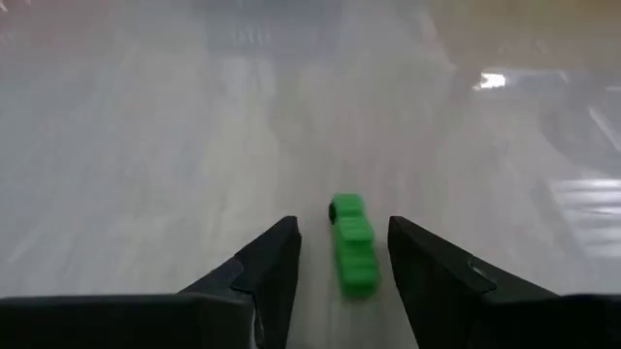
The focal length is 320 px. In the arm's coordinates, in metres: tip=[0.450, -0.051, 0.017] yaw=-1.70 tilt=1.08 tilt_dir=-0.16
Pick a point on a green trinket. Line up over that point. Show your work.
Green trinket: at (353, 256)
Going straight down, the gripper lands at: (342, 232)
Error right in the picture ~ 0.002 m
Error up in the picture ~ -0.010 m
Picture right, in the arm's axes = (cos(yaw), sin(yaw)) = (cos(-1.70), sin(-1.70)) = (-0.129, -0.992)
Picture up, in the arm's axes = (-sin(yaw), cos(yaw)) = (0.992, -0.129)
Move = error right * picture right + error up * picture up = 0.002 * (-0.129, -0.992) + (-0.010) * (0.992, -0.129) = (-0.010, -0.001) m
Goal = tip + move = (0.450, -0.051) + (-0.010, -0.001) = (0.440, -0.052) m
Length of the move = sqrt((-0.010)**2 + (-0.001)**2) = 0.010 m
Lined up to begin with (within 0.02 m)? 0.010 < 0.02, so yes
